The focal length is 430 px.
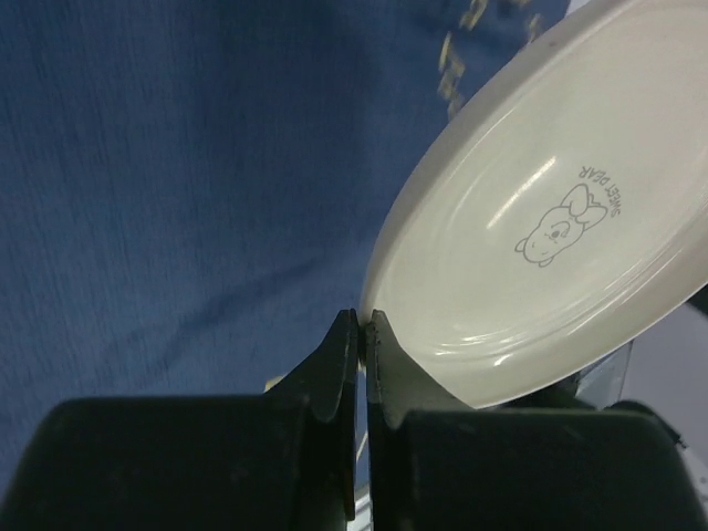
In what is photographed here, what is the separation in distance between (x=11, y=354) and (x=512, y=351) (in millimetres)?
241

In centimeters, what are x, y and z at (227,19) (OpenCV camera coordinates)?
(-6.6, -12.2, 21.2)

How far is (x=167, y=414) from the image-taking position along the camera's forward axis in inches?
1.33

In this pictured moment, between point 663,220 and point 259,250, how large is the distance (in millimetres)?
211

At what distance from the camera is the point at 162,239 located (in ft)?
0.741

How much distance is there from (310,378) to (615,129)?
13.0 cm

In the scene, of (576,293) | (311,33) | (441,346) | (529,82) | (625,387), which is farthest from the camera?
(625,387)

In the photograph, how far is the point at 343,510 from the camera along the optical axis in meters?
0.077

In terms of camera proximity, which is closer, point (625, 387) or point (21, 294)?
point (21, 294)

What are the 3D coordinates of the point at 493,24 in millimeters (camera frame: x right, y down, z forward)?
(102, -183, 324)

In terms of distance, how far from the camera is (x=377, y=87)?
278mm

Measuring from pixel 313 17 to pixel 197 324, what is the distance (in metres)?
0.186

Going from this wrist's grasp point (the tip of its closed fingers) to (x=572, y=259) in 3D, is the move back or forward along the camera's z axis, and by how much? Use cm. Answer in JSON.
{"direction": "forward", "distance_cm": 4.3}

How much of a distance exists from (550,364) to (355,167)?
167 mm

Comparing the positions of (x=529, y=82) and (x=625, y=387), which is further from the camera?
(x=625, y=387)

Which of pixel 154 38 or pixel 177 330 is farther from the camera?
pixel 177 330

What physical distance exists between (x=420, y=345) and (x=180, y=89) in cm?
16.7

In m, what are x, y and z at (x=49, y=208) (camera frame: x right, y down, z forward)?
(-0.140, -0.026, 0.192)

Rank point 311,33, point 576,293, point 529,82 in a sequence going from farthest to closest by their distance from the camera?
point 311,33 → point 576,293 → point 529,82

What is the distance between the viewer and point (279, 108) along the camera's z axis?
24.2cm

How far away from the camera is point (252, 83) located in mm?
229

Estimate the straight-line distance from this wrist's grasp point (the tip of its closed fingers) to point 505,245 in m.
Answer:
0.064

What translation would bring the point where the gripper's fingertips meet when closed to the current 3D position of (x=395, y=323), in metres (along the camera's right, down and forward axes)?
(0.012, 0.002, 0.013)

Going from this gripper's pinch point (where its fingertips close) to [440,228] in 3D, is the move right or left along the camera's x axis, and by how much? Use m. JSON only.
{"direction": "right", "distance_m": 0.026}

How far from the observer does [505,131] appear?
0.409 feet

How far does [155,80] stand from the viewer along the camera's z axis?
0.661 feet

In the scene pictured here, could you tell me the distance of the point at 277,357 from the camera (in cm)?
29.4
